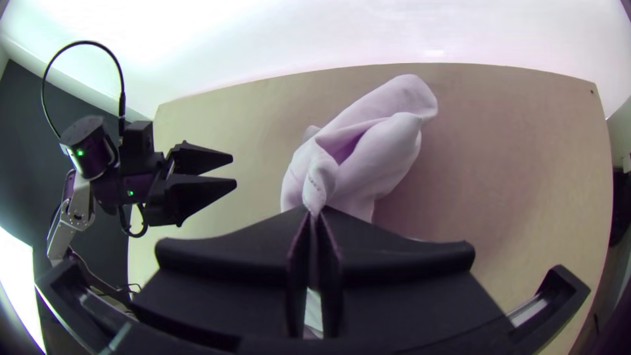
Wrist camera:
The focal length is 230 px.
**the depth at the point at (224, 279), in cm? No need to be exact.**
It's about 4 cm away.

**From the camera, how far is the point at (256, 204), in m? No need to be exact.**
Its depth is about 0.33 m.

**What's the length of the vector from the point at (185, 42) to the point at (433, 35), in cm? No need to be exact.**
I'd say 45 cm.

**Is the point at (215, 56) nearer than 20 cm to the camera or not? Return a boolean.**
False

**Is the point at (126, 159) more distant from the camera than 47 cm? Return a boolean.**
False

